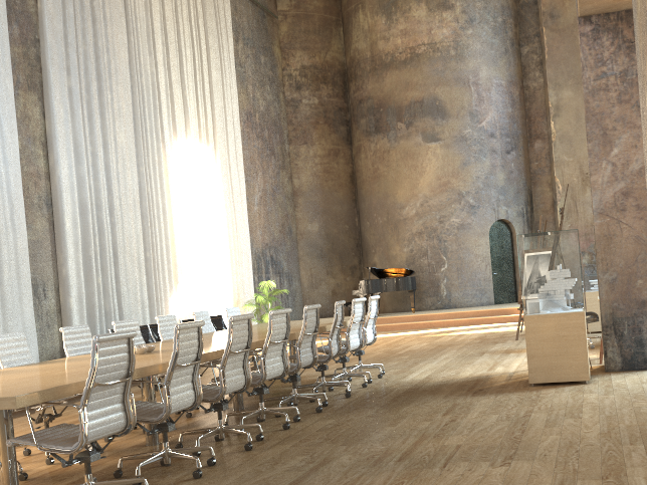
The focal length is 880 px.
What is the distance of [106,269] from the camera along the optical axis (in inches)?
579

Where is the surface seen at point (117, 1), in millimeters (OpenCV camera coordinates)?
(-3668, -4269, 16157)

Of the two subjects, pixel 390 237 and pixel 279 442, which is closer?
pixel 279 442

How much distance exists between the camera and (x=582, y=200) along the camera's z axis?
16.3 m

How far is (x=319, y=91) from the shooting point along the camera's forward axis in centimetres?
2554

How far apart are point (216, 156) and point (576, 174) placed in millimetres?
7799

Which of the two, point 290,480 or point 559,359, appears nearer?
point 290,480

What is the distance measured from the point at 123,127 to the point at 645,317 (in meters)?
9.91

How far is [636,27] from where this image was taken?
3118mm

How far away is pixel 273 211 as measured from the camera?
23341 millimetres

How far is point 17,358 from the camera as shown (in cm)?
714

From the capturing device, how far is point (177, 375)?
230 inches

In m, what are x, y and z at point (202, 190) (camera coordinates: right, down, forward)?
(-2.54, -1.08, 18.75)

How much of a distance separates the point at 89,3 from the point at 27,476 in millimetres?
10917

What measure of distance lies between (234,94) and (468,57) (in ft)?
21.9

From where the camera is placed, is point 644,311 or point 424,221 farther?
point 424,221

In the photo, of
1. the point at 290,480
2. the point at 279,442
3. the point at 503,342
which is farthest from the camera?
the point at 503,342

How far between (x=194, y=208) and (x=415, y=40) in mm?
8881

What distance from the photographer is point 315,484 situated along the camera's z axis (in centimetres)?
521

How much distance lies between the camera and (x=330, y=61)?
25845 millimetres

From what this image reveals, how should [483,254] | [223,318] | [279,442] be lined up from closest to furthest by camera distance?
1. [279,442]
2. [223,318]
3. [483,254]

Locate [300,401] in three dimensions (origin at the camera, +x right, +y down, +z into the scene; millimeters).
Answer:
(-239, 1682, 9259)

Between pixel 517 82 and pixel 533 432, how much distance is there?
1958 cm
